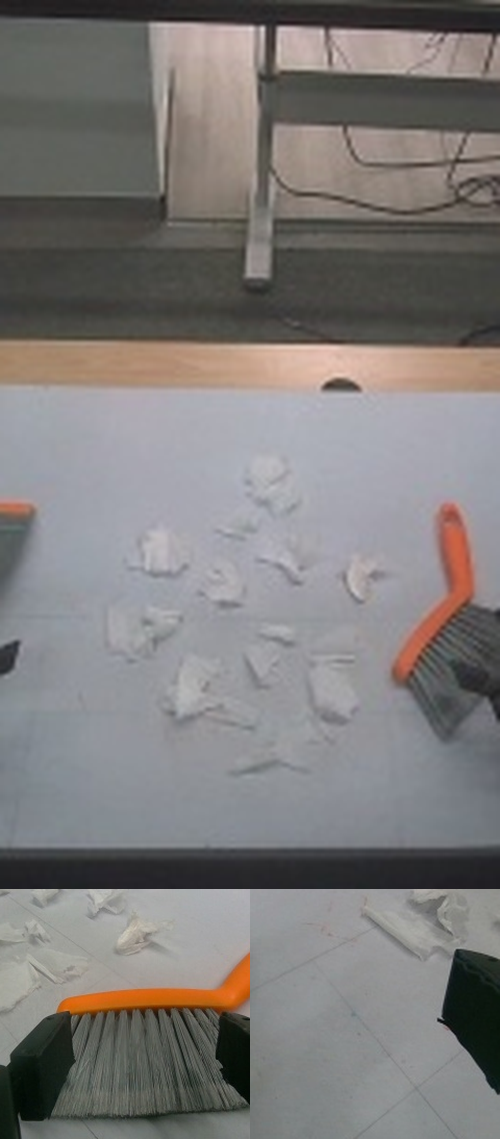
1. The surface at (457, 1016) from the surface at (289, 1124), distance?
~0.09 m.
2. Measure the straight-line distance from the surface at (455, 1046) to the surface at (332, 951).
~0.09 m.
3. Let me know the depth of the surface at (457, 1016).
~0.10 m.
4. Along the viewing direction, how far away is the surface at (332, 951)?
~0.19 m.
5. Is the distance from the camera to the surface at (455, 1046) smaller than the distance from the camera to the surface at (289, 1124)?
No.
6. Given 0.14 m, is the surface at (363, 1018) nearer the camera than that?
No.
7. How far off is the surface at (417, 1101) from whoever took this picture?
~0.16 m.
8. How far is the surface at (379, 1011) from the surface at (417, 1101)?
~0.05 m.
